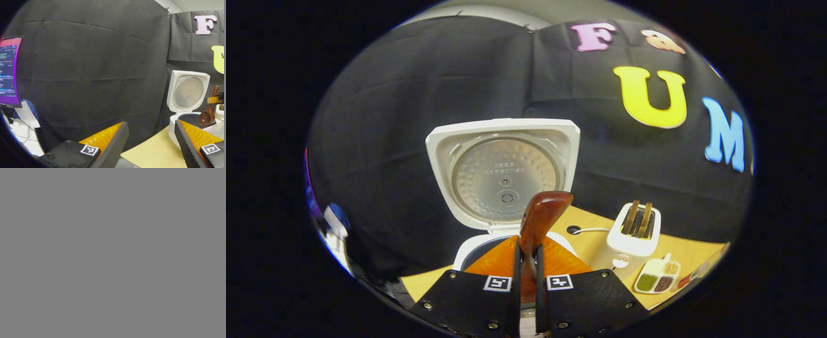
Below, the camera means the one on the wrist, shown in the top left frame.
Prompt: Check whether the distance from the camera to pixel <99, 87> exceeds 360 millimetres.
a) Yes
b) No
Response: a

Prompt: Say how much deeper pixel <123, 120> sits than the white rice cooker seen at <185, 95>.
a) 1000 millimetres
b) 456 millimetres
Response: b

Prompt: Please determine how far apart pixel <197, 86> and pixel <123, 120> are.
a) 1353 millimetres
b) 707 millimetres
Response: b

